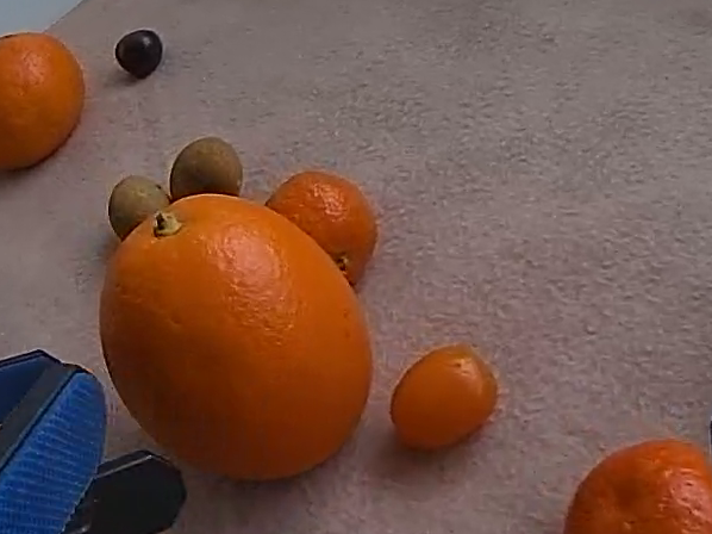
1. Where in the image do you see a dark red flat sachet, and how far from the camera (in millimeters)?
I don't see the dark red flat sachet anywhere in the frame.
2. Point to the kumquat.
x=444, y=393
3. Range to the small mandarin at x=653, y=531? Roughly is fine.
Roughly 127 millimeters.
